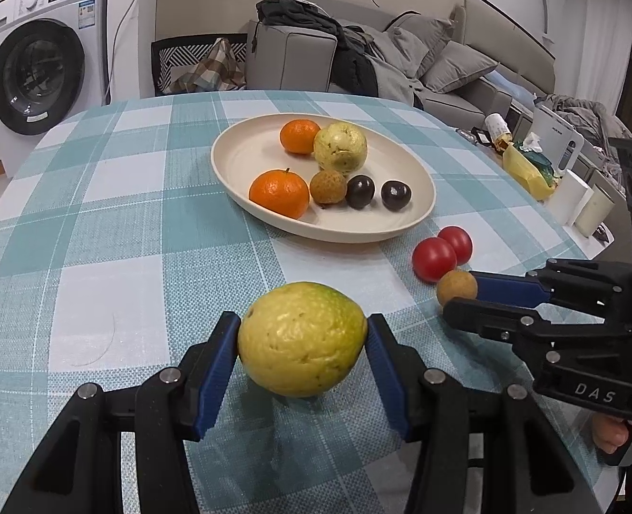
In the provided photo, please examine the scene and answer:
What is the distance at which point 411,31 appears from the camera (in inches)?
43.48

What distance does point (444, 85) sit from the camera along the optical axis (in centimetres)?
124.3

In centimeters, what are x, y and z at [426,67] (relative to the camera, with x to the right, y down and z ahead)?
(58.3, -95.9, 119.2)

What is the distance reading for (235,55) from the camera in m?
1.269

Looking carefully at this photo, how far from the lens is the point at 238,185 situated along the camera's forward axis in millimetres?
224

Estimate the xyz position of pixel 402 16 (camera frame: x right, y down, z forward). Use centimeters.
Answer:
(51.3, -134.2, 118.5)

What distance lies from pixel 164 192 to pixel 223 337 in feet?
0.541

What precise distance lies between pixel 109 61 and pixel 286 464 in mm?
1247

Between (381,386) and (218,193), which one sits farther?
(218,193)

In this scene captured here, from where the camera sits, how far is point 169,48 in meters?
1.078

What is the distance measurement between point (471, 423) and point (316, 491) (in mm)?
78

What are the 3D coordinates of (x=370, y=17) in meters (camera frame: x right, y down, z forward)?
(0.343, -1.391, 1.271)

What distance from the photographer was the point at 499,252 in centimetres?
24.2

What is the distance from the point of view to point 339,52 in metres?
0.856

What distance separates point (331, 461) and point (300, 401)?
3.4 centimetres

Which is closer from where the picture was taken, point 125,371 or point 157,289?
point 125,371

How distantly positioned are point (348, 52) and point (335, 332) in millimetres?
1082

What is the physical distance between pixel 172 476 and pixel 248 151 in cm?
26.7

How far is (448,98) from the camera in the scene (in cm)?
123.0

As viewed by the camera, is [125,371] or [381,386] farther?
[125,371]

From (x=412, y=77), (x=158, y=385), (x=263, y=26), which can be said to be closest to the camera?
(x=158, y=385)

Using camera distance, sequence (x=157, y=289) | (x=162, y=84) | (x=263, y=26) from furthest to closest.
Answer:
(x=162, y=84), (x=263, y=26), (x=157, y=289)

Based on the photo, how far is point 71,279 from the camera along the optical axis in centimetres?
14.0
